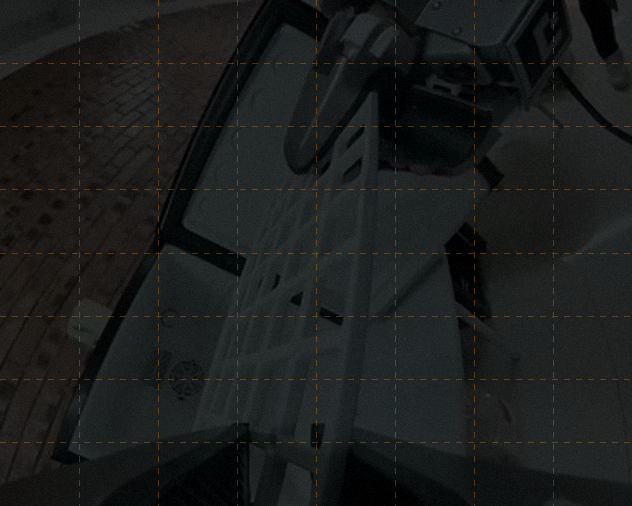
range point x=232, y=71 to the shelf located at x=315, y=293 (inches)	14.1
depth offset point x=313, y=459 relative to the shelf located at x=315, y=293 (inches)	-1.6
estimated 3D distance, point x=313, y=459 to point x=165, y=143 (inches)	50.4
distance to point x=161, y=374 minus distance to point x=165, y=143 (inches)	-21.1
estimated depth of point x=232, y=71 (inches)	13.0
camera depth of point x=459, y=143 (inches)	6.2
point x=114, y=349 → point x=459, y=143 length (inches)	18.5
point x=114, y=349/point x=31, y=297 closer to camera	point x=114, y=349
